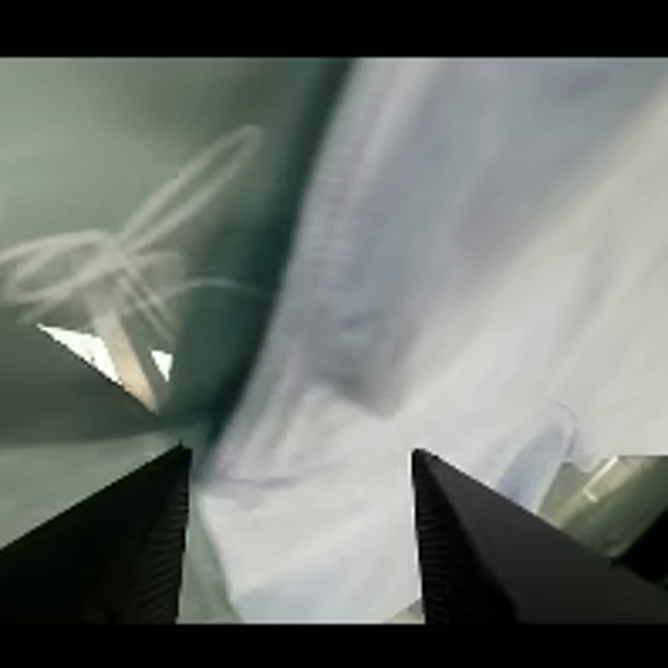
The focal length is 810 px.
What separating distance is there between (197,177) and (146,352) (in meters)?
0.039

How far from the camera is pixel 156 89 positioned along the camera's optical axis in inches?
4.88

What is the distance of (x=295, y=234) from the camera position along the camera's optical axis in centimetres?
16.3

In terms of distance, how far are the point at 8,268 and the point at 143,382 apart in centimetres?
4.3

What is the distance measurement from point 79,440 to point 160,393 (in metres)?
0.019

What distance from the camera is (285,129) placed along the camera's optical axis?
14.4cm

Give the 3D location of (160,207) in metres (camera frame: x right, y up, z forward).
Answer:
(-0.030, 0.022, 0.138)

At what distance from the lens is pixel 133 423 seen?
6.69 inches

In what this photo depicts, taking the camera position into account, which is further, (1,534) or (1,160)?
(1,534)

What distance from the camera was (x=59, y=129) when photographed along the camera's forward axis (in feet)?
0.388

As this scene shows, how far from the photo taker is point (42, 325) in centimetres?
13.9

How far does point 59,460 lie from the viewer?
163 millimetres

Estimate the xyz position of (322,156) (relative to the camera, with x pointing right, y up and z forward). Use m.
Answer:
(-0.002, 0.033, 0.154)

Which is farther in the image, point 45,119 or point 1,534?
point 1,534

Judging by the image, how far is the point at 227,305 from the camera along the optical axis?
0.165m

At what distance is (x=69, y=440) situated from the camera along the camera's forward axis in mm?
161

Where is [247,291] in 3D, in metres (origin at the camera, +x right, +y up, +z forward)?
(-0.018, 0.009, 0.166)

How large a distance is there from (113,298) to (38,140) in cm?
3.5

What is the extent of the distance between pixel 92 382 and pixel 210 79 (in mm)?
63

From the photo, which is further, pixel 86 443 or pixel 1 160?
pixel 86 443
